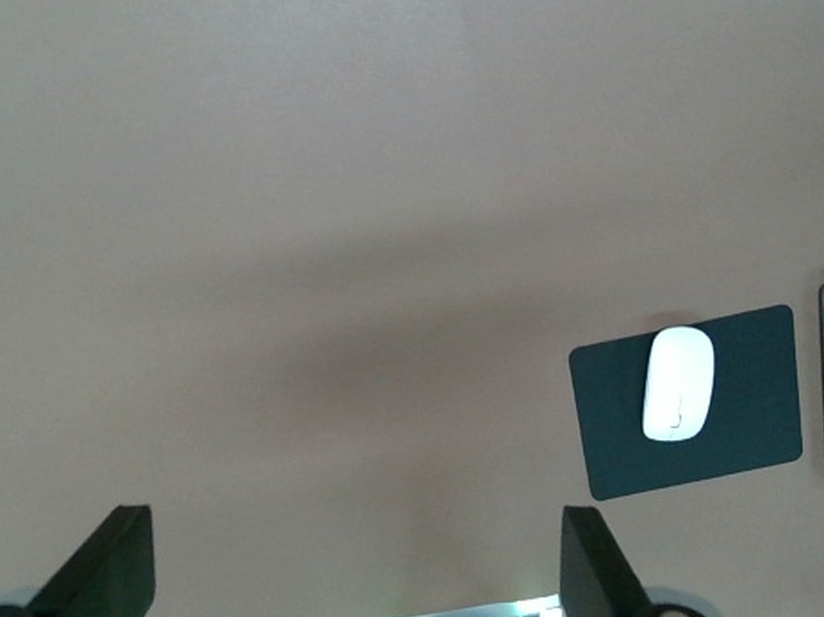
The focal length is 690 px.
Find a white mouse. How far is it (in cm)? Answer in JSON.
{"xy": [678, 378], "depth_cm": 61.7}
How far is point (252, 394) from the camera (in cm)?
63.4
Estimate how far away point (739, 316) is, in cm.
62.0
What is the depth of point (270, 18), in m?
0.552
